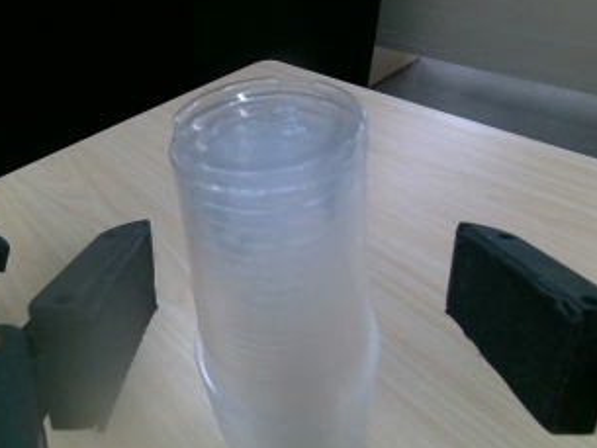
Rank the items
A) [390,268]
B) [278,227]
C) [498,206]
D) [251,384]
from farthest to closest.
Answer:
[498,206] → [390,268] → [251,384] → [278,227]

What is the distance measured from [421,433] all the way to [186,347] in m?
0.146

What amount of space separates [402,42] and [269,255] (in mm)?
1766

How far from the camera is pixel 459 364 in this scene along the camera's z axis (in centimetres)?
25.8

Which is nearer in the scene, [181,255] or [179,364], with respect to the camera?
[179,364]

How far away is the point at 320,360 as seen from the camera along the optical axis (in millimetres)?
135

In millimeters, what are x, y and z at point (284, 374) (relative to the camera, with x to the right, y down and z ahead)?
(-5, 47, 134)

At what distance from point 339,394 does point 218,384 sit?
4.3 cm

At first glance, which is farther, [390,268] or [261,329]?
[390,268]

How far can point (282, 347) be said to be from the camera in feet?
0.419

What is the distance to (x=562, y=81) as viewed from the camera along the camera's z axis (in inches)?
54.02

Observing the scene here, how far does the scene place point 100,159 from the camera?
453 mm

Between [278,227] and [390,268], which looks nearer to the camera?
[278,227]

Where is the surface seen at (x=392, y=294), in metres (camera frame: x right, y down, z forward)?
(0.064, 0.048, 0.299)

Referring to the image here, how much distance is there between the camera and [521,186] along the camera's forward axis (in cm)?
38.0

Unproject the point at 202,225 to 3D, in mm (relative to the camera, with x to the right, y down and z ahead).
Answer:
(-25, 1, 111)

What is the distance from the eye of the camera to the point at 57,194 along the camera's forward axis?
1.336 ft

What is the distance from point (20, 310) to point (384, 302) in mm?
264

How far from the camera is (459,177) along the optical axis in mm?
395

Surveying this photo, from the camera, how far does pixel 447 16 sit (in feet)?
4.926

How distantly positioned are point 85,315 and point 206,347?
91 millimetres

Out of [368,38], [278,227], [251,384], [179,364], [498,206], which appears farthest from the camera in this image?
[368,38]

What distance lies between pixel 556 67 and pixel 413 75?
30.88 inches
